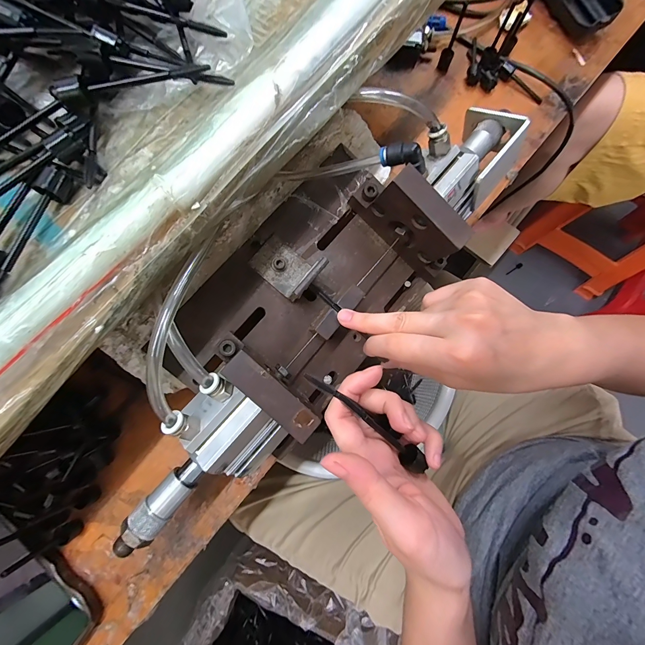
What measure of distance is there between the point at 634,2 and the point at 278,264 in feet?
1.92

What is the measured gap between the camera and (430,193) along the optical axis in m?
0.22

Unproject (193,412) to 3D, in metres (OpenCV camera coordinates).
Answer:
(-0.085, 0.060, 0.203)

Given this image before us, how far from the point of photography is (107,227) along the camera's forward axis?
0.16 m

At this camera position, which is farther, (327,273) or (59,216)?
(327,273)

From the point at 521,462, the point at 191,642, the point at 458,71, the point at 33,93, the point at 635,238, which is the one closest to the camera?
the point at 33,93

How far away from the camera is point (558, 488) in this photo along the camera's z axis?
0.958 feet

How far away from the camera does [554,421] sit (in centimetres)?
37.3

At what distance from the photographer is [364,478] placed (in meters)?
0.15

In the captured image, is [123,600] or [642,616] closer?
[642,616]

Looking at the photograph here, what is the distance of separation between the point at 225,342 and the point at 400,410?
136 millimetres

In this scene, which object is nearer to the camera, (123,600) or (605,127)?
(123,600)

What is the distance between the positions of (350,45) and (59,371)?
26.0 cm

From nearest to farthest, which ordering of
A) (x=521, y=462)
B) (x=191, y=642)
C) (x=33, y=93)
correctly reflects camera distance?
(x=33, y=93) < (x=521, y=462) < (x=191, y=642)

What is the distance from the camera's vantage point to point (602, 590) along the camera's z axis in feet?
0.61

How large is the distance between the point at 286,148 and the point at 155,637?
1.30m

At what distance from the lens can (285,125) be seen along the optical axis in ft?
0.62

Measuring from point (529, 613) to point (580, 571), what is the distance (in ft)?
0.14

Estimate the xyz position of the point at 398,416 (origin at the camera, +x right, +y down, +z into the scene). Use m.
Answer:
(0.048, 0.059, 0.194)

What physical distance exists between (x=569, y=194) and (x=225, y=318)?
75.1 centimetres

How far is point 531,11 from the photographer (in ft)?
1.27

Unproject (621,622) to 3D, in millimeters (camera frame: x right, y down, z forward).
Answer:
(167, 167, 172)

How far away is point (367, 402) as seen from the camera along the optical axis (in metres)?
0.20
